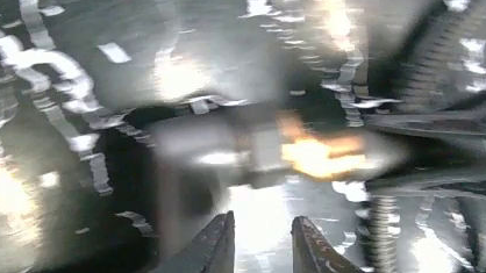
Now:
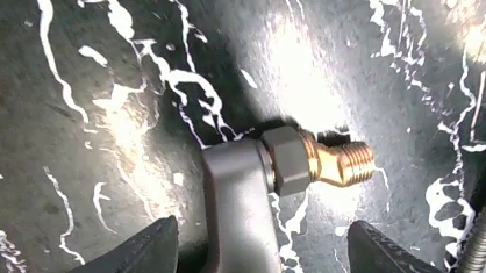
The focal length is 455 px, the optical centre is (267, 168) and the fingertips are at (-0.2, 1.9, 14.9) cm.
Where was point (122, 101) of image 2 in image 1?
out of view
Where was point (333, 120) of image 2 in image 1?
[212, 89]
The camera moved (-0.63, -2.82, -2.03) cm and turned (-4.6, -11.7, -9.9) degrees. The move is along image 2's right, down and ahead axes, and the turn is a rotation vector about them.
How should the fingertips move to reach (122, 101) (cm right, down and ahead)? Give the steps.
Match in image 1: out of view, so can't triangulate
Depth ≈ 20.6 cm
Right of the camera = (x - centre x) * depth / focal length = (122 - 267) * 20.6 / 455 = -6.6 cm
Down from the camera = (y - centre y) * depth / focal length = (101 - 168) * 20.6 / 455 = -3.0 cm
Offset = (right, down, depth) - fingertips = (-6.6, -3.0, 20.6) - (-0.2, 1.9, 14.9) = (-6.4, -4.9, 5.7) cm
Would the fingertips close on that exact spot? no
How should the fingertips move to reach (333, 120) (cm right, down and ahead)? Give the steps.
Match in image 1: (212, 89)
Lens distortion: small
With the camera's turn undone = (212, 89) rotated by (4.6, 11.7, 9.9) degrees = (323, 50)
Parallax in y = 50 - 120 = -70 px
Pixels from centre = 50 - 168 = -118 px
Depth = (focal length * move down - pixels from centre * move ahead) / parallax = (455 * (-2.82) - (-118) * (-2.03)) / (-70) = (-1283.1 - 239.54) / (-70) = -1522.64 / (-70) = 21.8 cm
Right of the camera = (x - centre x) * depth / focal length = (333 - 267) * 21.8 / 455 = 3.2 cm
Down from the camera = (y - centre y) * depth / focal length = (120 - 168) * 21.8 / 455 = -2.3 cm
Offset = (right, down, depth) - fingertips = (3.2, -2.3, 21.8) - (-0.2, 1.9, 14.9) = (3.4, -4.2, 6.9) cm
Would the fingertips close on that exact spot? no
